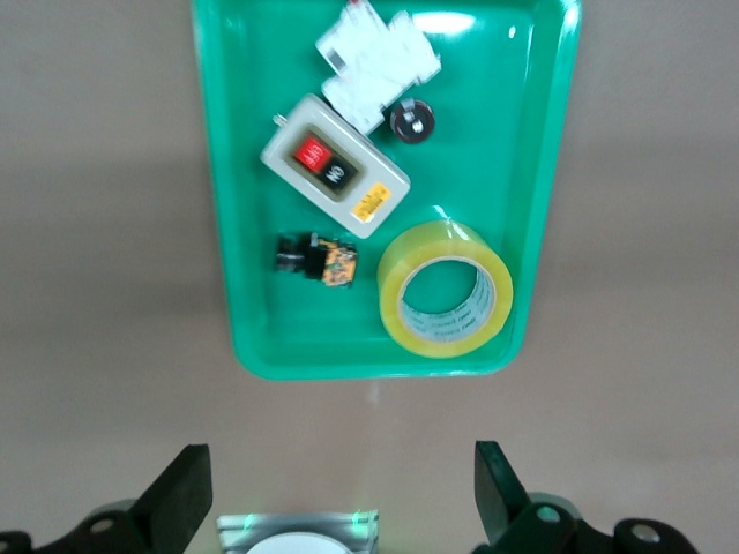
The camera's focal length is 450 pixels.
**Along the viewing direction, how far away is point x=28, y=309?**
roughly 38.8cm

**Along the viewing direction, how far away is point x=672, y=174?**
roughly 37.0cm

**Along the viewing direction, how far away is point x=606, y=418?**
roughly 47.8cm

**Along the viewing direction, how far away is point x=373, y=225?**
roughly 32.5cm

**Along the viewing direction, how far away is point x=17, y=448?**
roughly 45.1cm

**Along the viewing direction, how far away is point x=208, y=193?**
roughly 35.5cm

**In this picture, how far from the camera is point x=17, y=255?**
roughly 36.8cm

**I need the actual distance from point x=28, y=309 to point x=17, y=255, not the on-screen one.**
roughly 5.1cm

